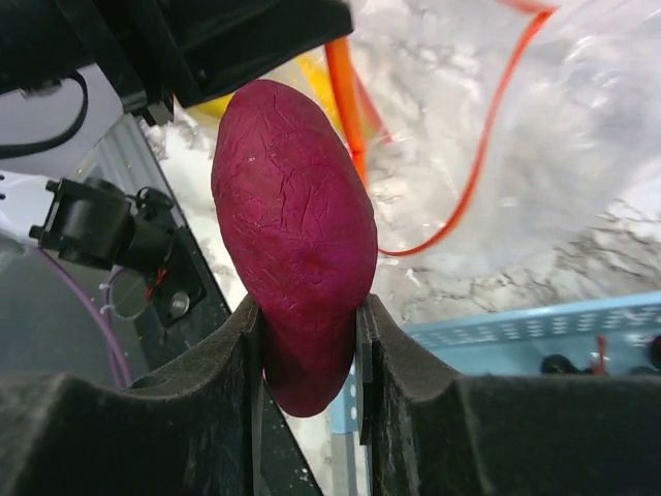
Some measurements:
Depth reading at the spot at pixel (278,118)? approximately 10.9 cm
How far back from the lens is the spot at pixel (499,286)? approximately 32.4 cm
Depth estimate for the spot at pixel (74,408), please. approximately 3.8 cm
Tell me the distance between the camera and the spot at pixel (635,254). approximately 28.7 cm
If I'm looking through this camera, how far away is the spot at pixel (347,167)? approximately 11.8 cm
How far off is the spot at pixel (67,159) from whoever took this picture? approximately 67.0 cm
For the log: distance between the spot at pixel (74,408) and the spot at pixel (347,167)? approximately 9.4 cm
